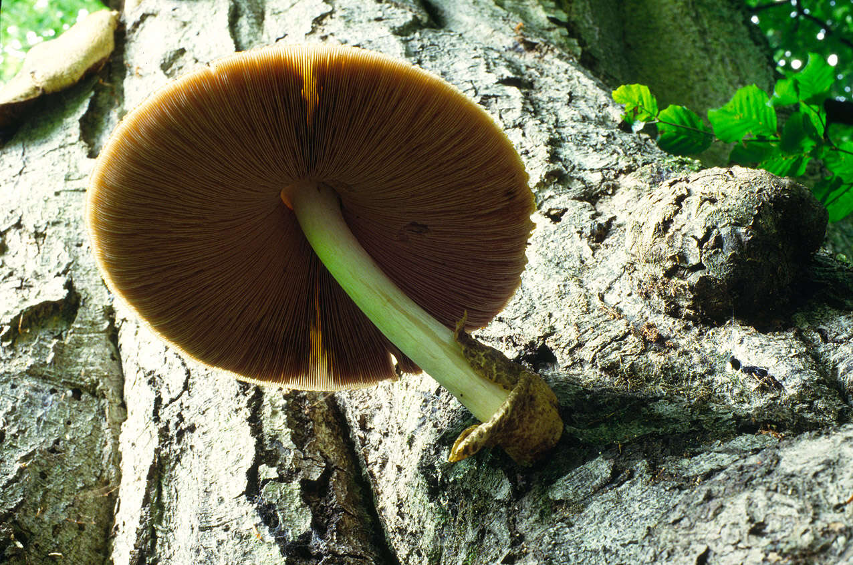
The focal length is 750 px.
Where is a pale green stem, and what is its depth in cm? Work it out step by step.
Location: (387, 301)
Opposite edges: (287, 188), (491, 415)
Apparent size = sqrt((491 - 287)**2 + (415 - 188)**2) = 305 px
Actual size ~ 8.8 cm
Depth = focal length * actual size / apparent size = 750 * 8.8 / 305 = 21.6 cm
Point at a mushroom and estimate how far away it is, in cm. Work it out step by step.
Location: (325, 229)
Opposite edges: (113, 133), (553, 396)
Apparent size = sqrt((553 - 113)**2 + (396 - 133)**2) = 513 px
Actual size ~ 15.3 cm
Depth = focal length * actual size / apparent size = 750 * 15.3 / 513 = 22.4 cm
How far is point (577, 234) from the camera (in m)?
0.25
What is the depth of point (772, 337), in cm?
19.8
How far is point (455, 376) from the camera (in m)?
0.20
